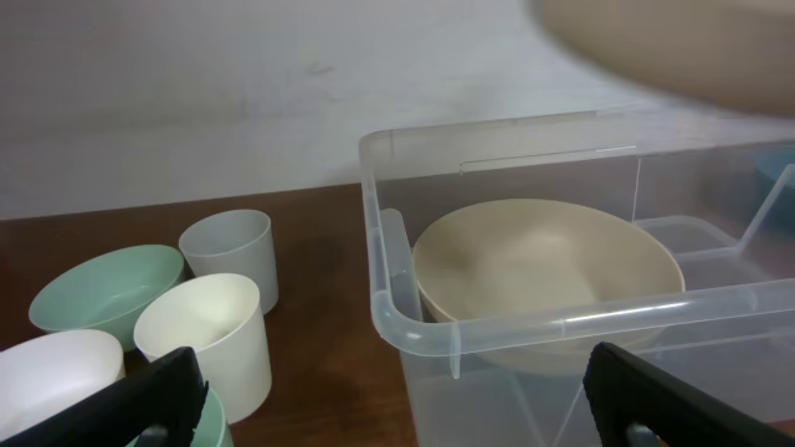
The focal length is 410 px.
**Question:** Is it true that the cup is anywhere but the right half of the image?
**Answer:** yes

**Question:** Should the operator aim the camera further right or left to push the container at (655, 167) out of the frame sooner?
**Answer:** left

**Question:** Should someone behind the camera, looking the same way, grab the cup with their right or left hand to avoid reaching across their body?
**Answer:** left

